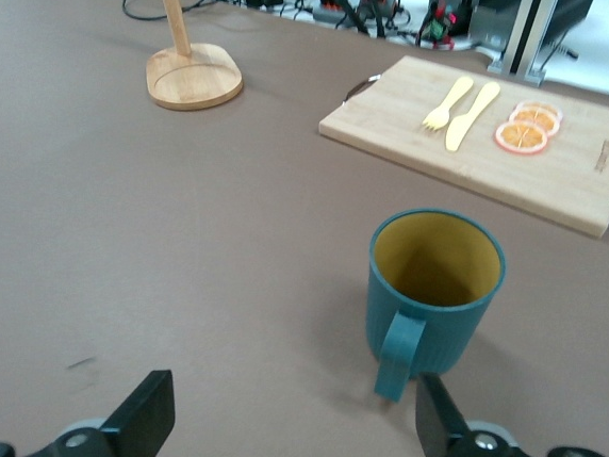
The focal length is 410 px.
(1) The teal cup at (x=437, y=264) — depth? Report lengths in inches. No need to be exact.
Solution: 12
(2) the cutting board at (x=566, y=184) or the handle at (x=400, y=342) nearer to camera
Solution: handle
(3) What is the distance between the cutting board at (x=566, y=184) and the teal cup at (x=437, y=264), measured point to point? Report lengths in inches. No need to be exact.
Solution: 9
